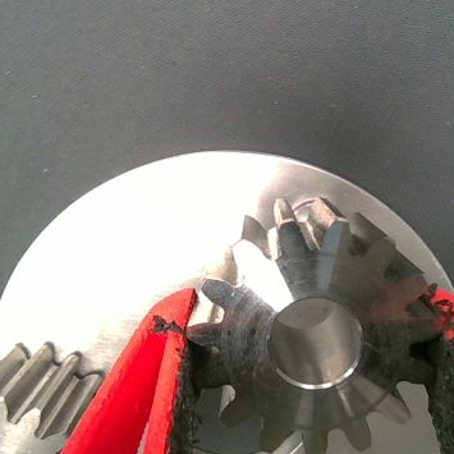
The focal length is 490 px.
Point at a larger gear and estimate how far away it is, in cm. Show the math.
Location: (329, 313)
Endpoints: (259, 416), (383, 234)
Span in pixels = √((383 − 259)² + (416 − 234)²) = 220 px
Actual span ≈ 3.6 cm
Distance from the camera = focal length × actual span / span in pixels = 490 × 3.6 / 220 = 8.0 cm
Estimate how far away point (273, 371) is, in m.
0.08
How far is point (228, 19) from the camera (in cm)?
13.0
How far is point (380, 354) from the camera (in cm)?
7.8
